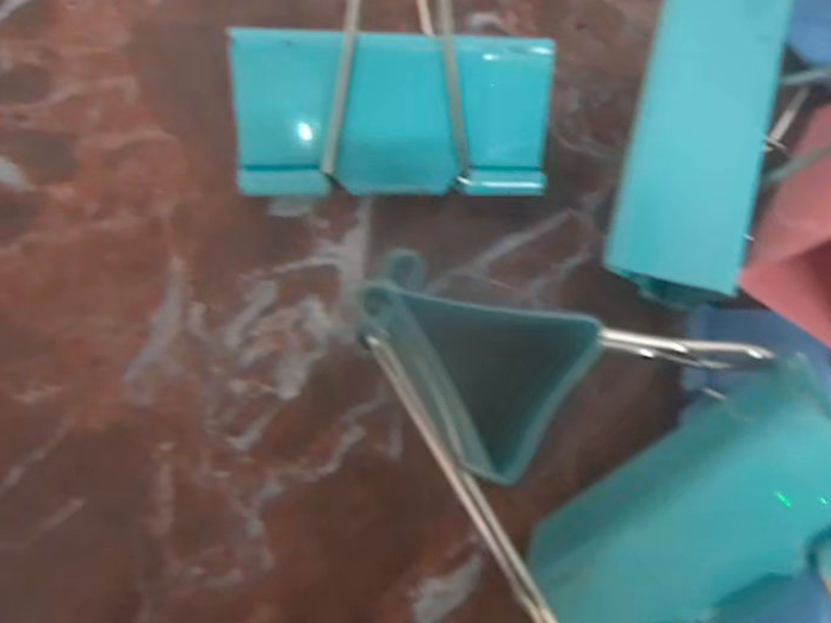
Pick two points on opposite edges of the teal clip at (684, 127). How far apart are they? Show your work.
Physical size: about 2.0 cm
Edge pixels: (634, 117), (764, 144)
Size in pixels = sqrt((764 - 634)^2 + (144 - 117)^2) = 133 px
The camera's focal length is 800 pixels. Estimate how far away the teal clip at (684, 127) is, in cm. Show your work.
Distance = focal length * physical size / size in pixels = 800 * 2.0 / 133 = 12.0 cm
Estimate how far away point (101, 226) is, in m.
0.131
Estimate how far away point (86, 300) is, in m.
0.128
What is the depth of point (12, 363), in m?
0.124
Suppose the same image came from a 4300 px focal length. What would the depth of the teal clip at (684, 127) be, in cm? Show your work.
Distance = focal length * physical size / size in pixels = 4300 * 2.0 / 133 = 64.7 cm
